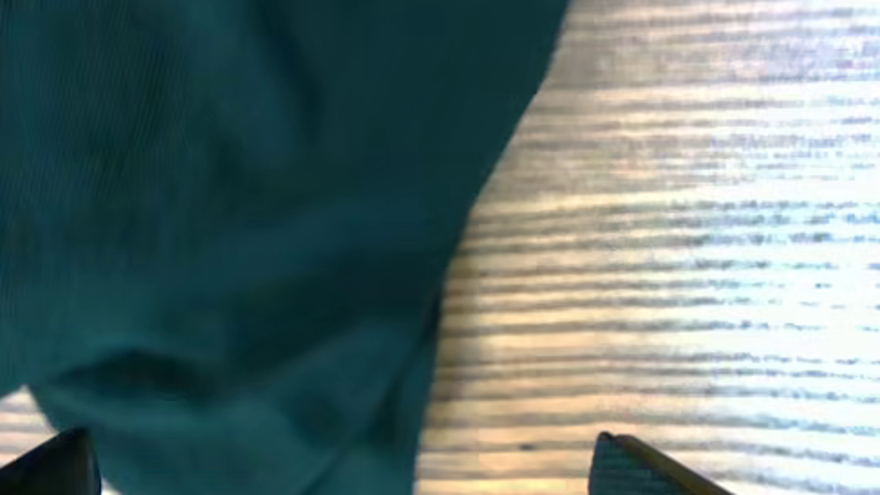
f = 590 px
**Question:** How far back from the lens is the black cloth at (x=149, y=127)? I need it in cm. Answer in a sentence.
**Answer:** The photo places the black cloth at (x=149, y=127) at a depth of 11.5 centimetres.

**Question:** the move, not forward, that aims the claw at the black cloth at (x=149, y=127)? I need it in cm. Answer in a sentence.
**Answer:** Along its own axes, the gripper should go toward the black cloth at (x=149, y=127) by 4.1 centimetres left and 4.4 centimetres up.

